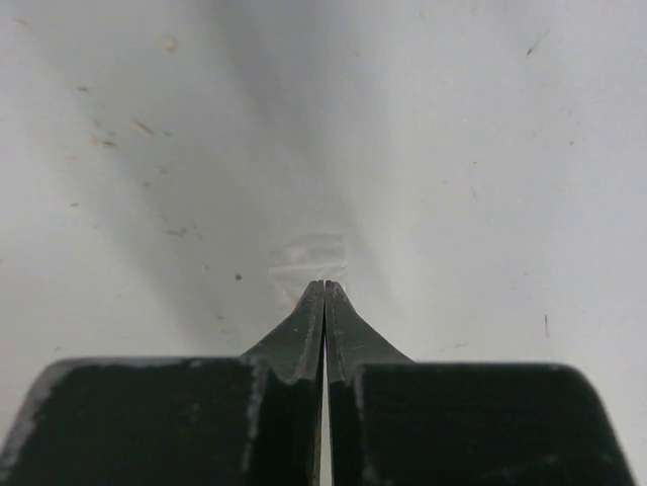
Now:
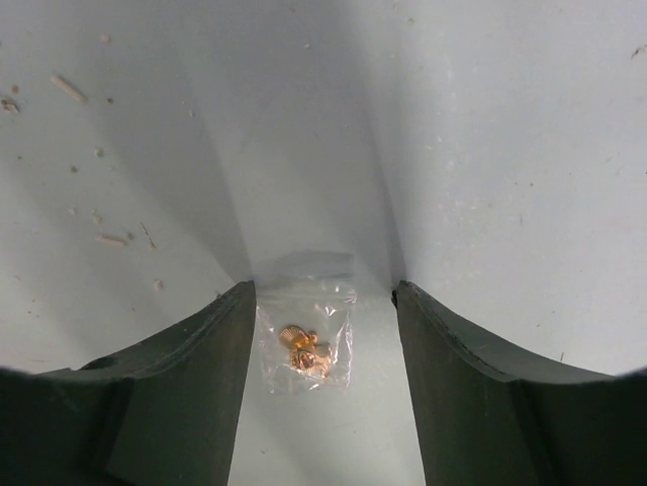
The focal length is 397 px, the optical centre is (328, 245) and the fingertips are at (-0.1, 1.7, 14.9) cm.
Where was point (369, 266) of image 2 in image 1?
[357, 244]
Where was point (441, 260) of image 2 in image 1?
[412, 234]
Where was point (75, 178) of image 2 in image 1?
[146, 190]
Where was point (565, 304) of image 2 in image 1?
[533, 266]
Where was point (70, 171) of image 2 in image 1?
[142, 186]
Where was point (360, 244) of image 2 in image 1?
[346, 225]
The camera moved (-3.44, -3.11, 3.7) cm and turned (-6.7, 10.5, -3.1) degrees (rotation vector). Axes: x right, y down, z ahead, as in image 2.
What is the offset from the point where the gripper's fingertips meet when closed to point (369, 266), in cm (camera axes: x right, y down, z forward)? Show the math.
Match in image 1: (357, 244)
Lens distortion: small
Without the rotation = (357, 244) rotated by (6.7, -10.5, 3.1) degrees = (285, 197)
Disparity in x = 285 − 369 = -84 px
Pixels from centre = 285 − 328 = -43 px
Depth = (focal length × move right − pixels from centre × move ahead) / disparity = (397 × (-3.44) − (-43) × 3.7) / (-84) = (-1365.68 − (-159.1)) / (-84) = -1206.58 / (-84) = 14.4 cm
Right of the camera = (x − centre x) × depth / focal length = (369 − 328) × 14.4 / 397 = 1.5 cm
Down from the camera = (y − centre y) × depth / focal length = (266 − 245) × 14.4 / 397 = 0.8 cm
Offset = (right, down, depth) − fingertips = (1.5, 0.8, 14.4) − (-0.1, 1.7, 14.9) = (1.6, -0.9, -0.5) cm
Would the fingertips close on that exact spot? yes
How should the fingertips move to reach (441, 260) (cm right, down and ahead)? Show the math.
Match in image 1: (412, 234)
Lens distortion: small
Without the rotation = (412, 234) rotated by (6.7, -10.5, 3.1) degrees = (340, 190)
Disparity in x = 340 − 441 = -101 px
Pixels from centre = 340 − 328 = 12 px
Depth = (focal length × move right − pixels from centre × move ahead) / disparity = (397 × (-3.44) − 12 × 3.7) / (-101) = (-1365.68 − 44.4) / (-101) = -1410.08 / (-101) = 14.0 cm
Right of the camera = (x − centre x) × depth / focal length = (441 − 328) × 14.0 / 397 = 4.0 cm
Down from the camera = (y − centre y) × depth / focal length = (260 − 245) × 14.0 / 397 = 0.5 cm
Offset = (right, down, depth) − fingertips = (4.0, 0.5, 14.0) − (-0.1, 1.7, 14.9) = (4.1, -1.2, -0.9) cm
Would the fingertips close on that exact spot? maybe
